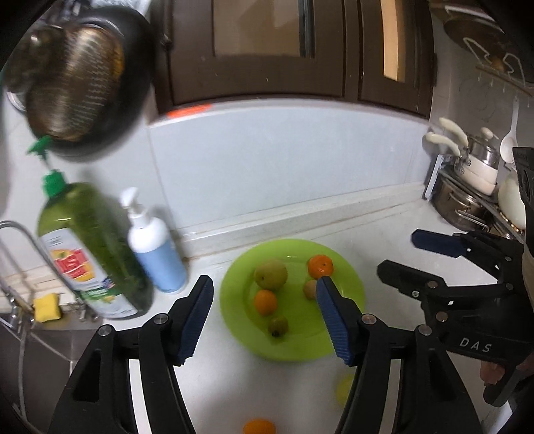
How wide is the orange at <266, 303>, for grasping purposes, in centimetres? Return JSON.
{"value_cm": 3.3}
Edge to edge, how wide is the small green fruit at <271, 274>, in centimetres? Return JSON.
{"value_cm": 4.8}
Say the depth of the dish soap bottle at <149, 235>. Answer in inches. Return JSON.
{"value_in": 9.3}
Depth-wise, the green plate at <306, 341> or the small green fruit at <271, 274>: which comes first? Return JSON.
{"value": "green plate"}
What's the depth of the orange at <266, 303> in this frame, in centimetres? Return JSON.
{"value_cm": 26.9}
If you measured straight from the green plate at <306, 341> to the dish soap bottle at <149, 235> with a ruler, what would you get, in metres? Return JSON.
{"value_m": 0.250}
